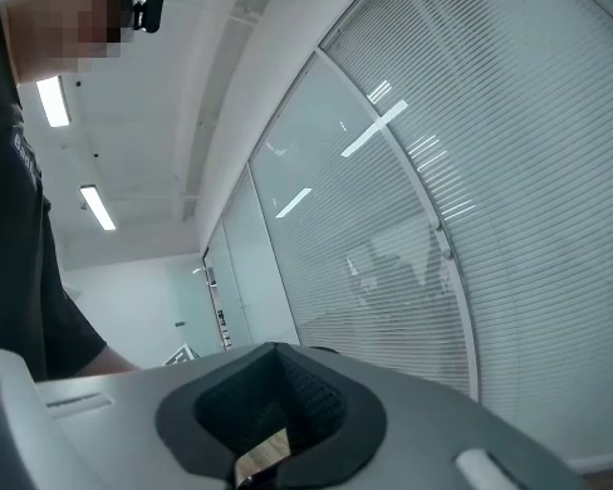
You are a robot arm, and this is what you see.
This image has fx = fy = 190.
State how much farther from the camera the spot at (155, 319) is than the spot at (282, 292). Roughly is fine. 1.3m
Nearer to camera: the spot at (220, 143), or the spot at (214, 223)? The spot at (220, 143)
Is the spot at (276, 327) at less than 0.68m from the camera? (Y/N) N
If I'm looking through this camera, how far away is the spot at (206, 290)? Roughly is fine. 3.7m
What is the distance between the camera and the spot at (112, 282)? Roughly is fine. 2.5m
